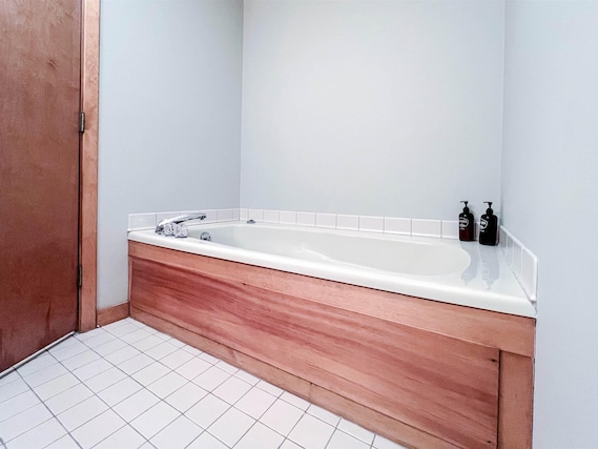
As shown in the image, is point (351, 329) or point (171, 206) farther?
point (171, 206)

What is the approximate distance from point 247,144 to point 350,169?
0.99 m

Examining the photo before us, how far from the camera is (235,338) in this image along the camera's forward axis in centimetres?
118

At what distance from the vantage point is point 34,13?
1214mm

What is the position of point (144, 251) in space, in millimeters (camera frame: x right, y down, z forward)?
(-898, 159, 1576)

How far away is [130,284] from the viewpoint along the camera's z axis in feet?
5.46

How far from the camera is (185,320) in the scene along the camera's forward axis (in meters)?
1.38

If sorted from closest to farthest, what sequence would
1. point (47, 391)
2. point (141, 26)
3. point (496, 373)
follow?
point (496, 373) < point (47, 391) < point (141, 26)

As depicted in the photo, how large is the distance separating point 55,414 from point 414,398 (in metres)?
1.17

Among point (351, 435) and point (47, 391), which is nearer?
point (351, 435)

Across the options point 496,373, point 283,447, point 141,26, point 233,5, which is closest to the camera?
point 496,373

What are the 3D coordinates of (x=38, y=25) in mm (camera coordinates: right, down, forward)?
(-1173, -895, 1229)

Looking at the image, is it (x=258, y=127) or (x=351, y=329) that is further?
(x=258, y=127)

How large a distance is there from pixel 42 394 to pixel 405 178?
196 centimetres

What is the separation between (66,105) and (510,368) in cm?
206

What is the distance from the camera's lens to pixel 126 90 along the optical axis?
5.25ft

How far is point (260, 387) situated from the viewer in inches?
41.7

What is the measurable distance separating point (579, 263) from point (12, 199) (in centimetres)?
185

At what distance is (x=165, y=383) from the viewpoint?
1079 mm

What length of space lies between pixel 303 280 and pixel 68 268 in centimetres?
129

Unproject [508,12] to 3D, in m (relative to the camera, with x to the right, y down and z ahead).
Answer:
(1.01, -1.03, 1.27)

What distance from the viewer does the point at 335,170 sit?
6.20 ft

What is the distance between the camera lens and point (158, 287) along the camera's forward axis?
1.51 m
